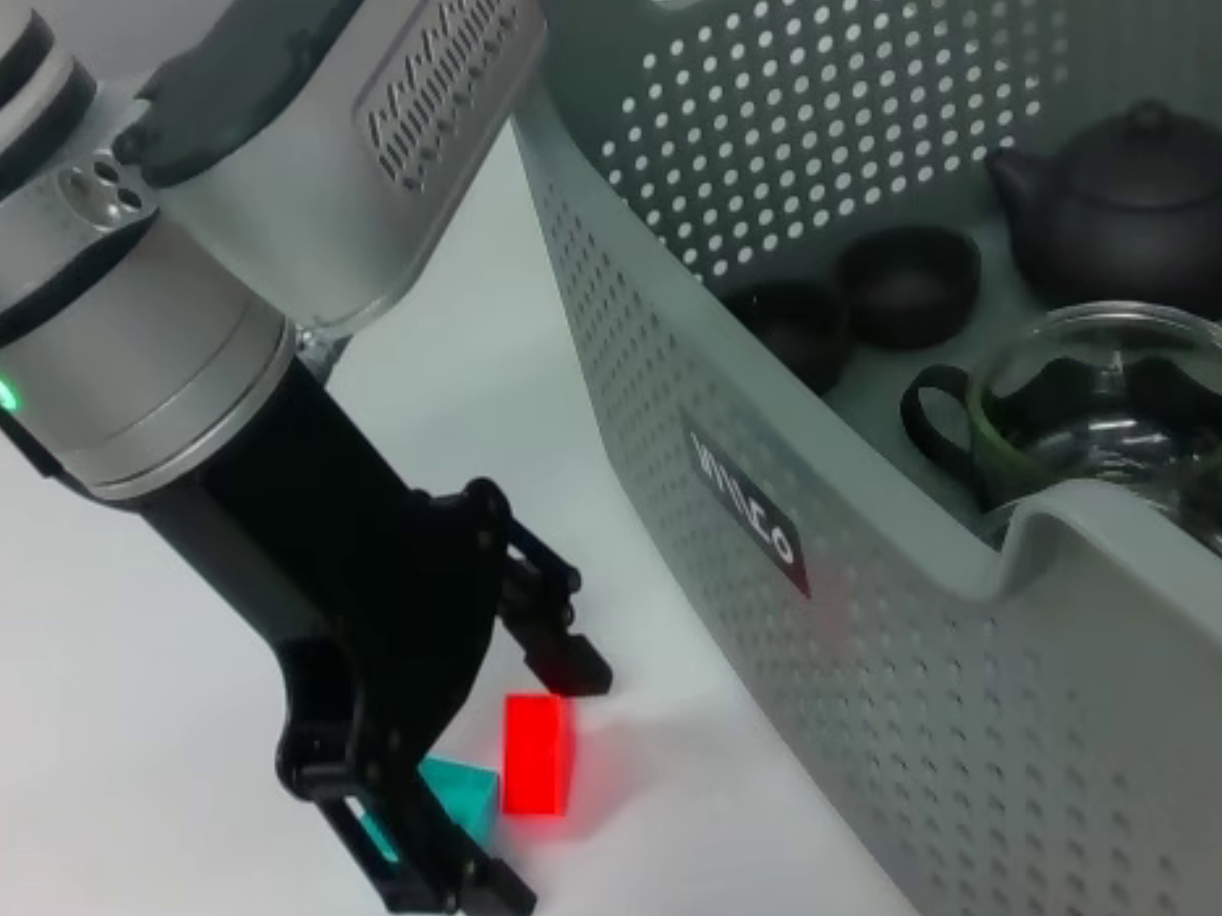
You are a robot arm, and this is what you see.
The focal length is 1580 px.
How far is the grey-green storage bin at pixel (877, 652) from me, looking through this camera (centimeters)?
Roughly 30.9 cm.
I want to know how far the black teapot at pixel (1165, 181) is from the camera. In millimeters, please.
About 487 mm.
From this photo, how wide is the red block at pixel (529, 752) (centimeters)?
roughly 1.8 cm
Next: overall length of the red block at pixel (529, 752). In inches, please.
My estimate is 1.2 in.
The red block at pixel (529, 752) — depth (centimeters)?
Estimated at 41.2 cm.
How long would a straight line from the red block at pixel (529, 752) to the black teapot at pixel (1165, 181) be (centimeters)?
I get 26.0 cm.
